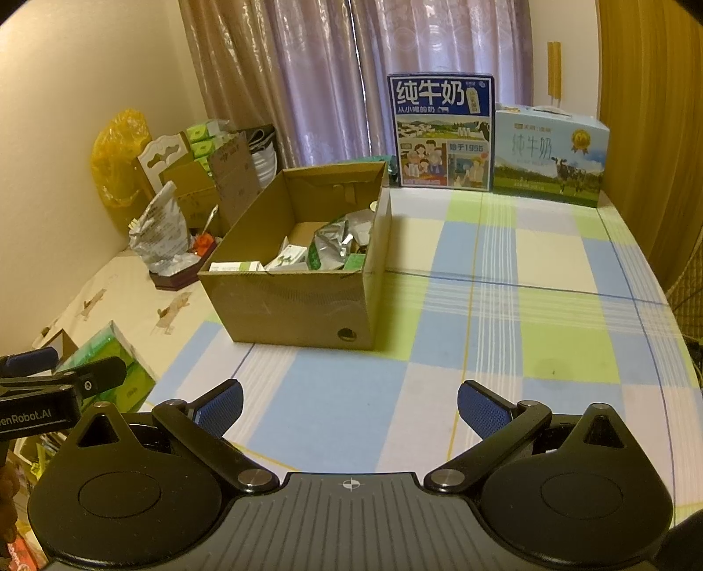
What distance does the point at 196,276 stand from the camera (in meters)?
1.071

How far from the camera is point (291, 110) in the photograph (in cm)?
151.7

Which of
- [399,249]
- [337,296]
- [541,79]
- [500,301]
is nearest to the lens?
[337,296]

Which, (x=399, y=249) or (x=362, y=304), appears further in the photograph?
(x=399, y=249)

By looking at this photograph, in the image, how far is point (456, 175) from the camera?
68.6 centimetres

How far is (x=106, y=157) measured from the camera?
1073 millimetres

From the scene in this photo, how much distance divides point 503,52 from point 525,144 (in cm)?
95.8

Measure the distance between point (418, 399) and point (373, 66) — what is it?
1546mm

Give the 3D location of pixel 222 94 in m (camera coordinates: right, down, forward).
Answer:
(-0.774, -1.256, 1.575)

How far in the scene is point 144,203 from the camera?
128.6 centimetres

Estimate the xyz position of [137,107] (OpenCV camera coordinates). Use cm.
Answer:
(-116.5, -107.0, 126.9)

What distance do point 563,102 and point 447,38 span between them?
68.1 cm

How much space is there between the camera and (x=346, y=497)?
51mm

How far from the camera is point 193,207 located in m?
1.194

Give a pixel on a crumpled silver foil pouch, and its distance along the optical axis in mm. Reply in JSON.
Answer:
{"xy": [331, 246], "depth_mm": 508}

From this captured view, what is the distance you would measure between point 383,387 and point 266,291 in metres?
0.177

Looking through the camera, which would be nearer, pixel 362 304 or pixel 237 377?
pixel 362 304

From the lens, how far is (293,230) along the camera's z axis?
2.179 feet
